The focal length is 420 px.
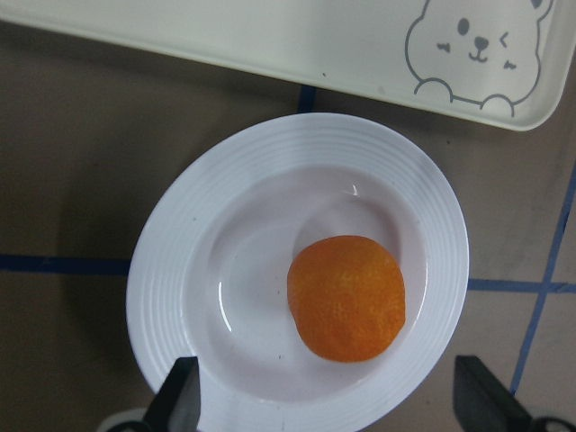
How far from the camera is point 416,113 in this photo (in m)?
0.301

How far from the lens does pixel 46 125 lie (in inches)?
9.04

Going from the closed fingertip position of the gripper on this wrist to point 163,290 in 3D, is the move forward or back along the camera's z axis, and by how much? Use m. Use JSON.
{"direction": "forward", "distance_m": 0.079}

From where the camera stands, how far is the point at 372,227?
0.294 m

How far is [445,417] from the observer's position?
387 mm

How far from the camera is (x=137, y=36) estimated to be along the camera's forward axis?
0.234 metres

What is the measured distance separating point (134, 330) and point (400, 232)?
189 mm

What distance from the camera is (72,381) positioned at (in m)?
0.263

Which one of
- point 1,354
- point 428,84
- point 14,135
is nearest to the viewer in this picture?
point 14,135

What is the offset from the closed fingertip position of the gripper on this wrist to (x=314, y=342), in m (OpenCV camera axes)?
(0.002, 0.017, 0.086)

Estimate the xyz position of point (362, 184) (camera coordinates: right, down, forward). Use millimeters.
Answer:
(46, -20, 275)

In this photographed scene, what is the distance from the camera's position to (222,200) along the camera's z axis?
247 millimetres

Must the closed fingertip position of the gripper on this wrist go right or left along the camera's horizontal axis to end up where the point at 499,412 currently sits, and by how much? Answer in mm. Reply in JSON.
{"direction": "right", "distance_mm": 45}

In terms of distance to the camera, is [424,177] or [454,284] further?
[454,284]

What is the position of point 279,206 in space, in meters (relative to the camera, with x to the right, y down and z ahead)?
(-0.008, -0.006, 0.270)

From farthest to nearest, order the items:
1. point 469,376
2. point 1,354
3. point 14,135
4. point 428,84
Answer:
point 428,84
point 1,354
point 14,135
point 469,376

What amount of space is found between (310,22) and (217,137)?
0.094 meters

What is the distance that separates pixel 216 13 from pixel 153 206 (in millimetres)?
121

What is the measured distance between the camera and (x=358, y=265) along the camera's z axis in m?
0.242

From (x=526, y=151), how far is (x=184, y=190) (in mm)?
277

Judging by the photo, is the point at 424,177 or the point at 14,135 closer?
the point at 14,135

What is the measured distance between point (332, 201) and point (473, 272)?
6.25 inches

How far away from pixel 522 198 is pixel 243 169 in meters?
0.247

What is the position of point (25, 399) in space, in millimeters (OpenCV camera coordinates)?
(-166, 114, 257)

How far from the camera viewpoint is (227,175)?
9.55 inches

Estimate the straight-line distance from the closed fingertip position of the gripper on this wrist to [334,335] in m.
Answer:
0.080
